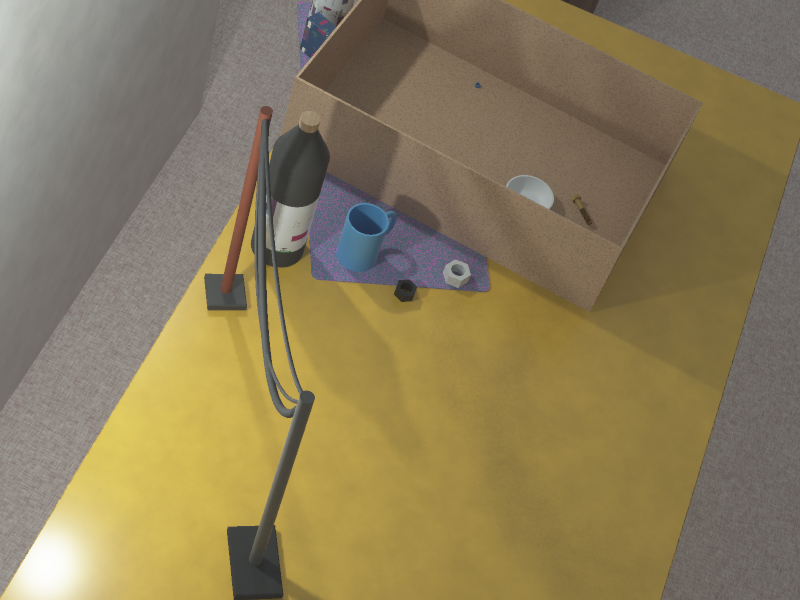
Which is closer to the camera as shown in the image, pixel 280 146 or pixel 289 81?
pixel 280 146

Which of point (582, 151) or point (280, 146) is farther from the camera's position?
point (582, 151)

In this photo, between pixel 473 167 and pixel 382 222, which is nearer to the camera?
pixel 382 222

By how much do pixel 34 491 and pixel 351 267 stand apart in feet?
2.88

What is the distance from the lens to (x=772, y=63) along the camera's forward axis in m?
4.38

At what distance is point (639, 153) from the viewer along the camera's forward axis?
3018mm

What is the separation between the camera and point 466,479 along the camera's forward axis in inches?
99.45

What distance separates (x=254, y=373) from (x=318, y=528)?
0.28 meters

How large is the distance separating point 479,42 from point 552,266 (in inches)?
20.04

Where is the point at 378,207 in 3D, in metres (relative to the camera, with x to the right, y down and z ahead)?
(-0.035, -0.149, 2.682)

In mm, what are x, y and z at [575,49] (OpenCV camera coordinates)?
(309, -442, 2928)

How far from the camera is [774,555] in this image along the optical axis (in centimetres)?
345.4

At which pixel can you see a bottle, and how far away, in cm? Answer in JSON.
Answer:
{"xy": [295, 188], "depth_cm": 253.2}

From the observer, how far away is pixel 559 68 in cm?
297.4

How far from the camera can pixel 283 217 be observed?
258.9 cm

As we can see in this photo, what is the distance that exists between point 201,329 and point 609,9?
7.016ft

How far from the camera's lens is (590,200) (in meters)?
2.92

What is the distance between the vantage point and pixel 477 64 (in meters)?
3.06
